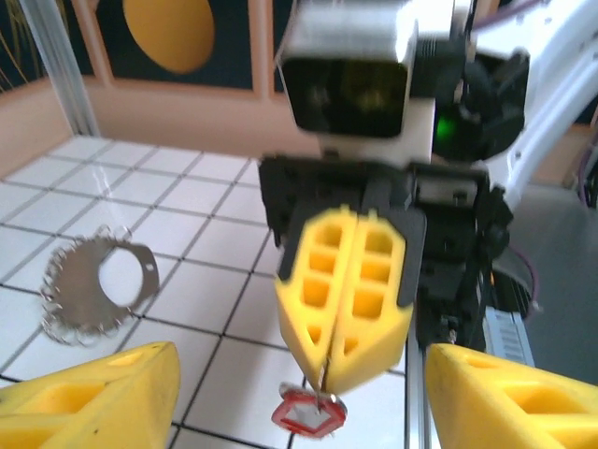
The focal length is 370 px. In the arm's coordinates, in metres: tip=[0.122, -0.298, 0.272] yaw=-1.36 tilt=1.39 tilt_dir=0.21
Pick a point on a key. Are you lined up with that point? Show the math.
Key: at (308, 412)
Where the gripper would land if lowered vertically: below the picture
Offset right in the picture ≈ 0.003 m
Offset up in the picture ≈ 0.011 m
Picture right, in the arm's axes = (cos(yaw), sin(yaw)) = (cos(-1.36), sin(-1.36)) = (0.209, -0.978)
Picture up, in the arm's axes = (-sin(yaw), cos(yaw)) = (0.978, 0.209)
Move = offset right · picture right + offset up · picture up = 0.003 · (0.209, -0.978) + 0.011 · (0.978, 0.209) = (0.011, -0.001) m
Target = tip + move = (0.122, -0.298) + (0.011, -0.001) = (0.133, -0.299) m
Length of the move = √(0.011² + (-0.001)²) = 0.011 m
Lined up (within 0.02 m)? 0.011 < 0.02, so yes
